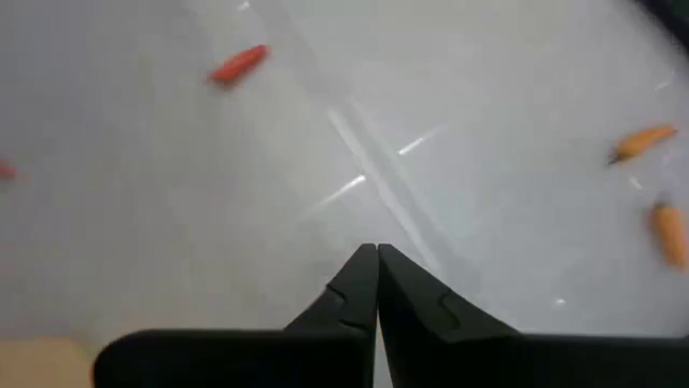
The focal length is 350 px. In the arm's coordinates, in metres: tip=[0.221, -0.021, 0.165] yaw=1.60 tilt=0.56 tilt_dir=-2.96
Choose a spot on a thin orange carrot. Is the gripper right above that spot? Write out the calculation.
Thin orange carrot: at (665, 215)
Going straight down, the gripper lands at: (379, 261)
Gap right in the picture ≈ 0.230 m
Gap up in the picture ≈ 0.035 m
Picture right, in the arm's axes = (cos(yaw), sin(yaw)) = (cos(1.60), sin(1.60)) = (-0.029, 1.000)
Picture up, in the arm's axes = (-sin(yaw), cos(yaw)) = (-1.000, -0.029)
Move = gap right · picture right + gap up · picture up = 0.230 · (-0.029, 1.000) + 0.035 · (-1.000, -0.029) = (-0.042, 0.229) m
Goal = tip + move = (0.221, -0.021) + (-0.042, 0.229) = (0.179, 0.208) m
Distance to move = √((-0.042)² + 0.229²) = 0.233 m
Lined up (within 0.02 m)? 0.233 ≥ 0.02, so no
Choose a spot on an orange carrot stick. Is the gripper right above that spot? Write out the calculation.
Orange carrot stick: at (240, 64)
Going straight down, the gripper lands at: (379, 261)
Gap right in the picture ≈ -0.118 m
Gap up in the picture ≈ 0.171 m
Picture right, in the arm's axes = (cos(yaw), sin(yaw)) = (cos(1.60), sin(1.60)) = (-0.029, 1.000)
Picture up, in the arm's axes = (-sin(yaw), cos(yaw)) = (-1.000, -0.029)
Move = gap right · picture right + gap up · picture up = -0.118 · (-0.029, 1.000) + 0.171 · (-1.000, -0.029) = (-0.168, -0.123) m
Goal = tip + move = (0.221, -0.021) + (-0.168, -0.123) = (0.053, -0.144) m
Distance to move = √((-0.168)² + (-0.123)²) = 0.208 m
Lined up (within 0.02 m)? 0.208 ≥ 0.02, so no
